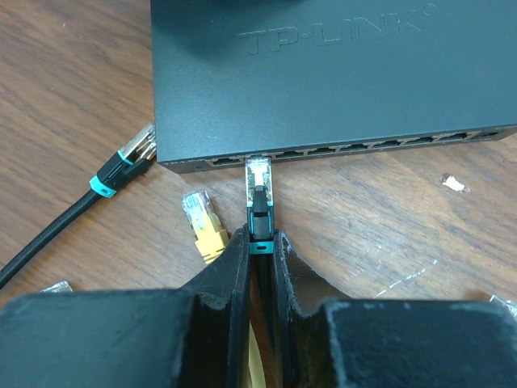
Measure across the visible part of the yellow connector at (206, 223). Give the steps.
Real size ~ 1.3 cm
Edges: (193, 231), (218, 218)
Size in the image = sqrt((218 - 193)**2 + (231 - 218)**2) = 28 px
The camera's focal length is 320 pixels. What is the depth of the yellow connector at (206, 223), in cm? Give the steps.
Distance from the camera = focal length * real size / size in the image = 320 * 1.3 / 28 = 14.9 cm
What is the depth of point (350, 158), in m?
0.155
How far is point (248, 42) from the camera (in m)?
0.139
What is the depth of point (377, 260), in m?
0.149
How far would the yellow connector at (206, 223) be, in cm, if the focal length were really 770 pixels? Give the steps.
Distance from the camera = focal length * real size / size in the image = 770 * 1.3 / 28 = 35.8 cm
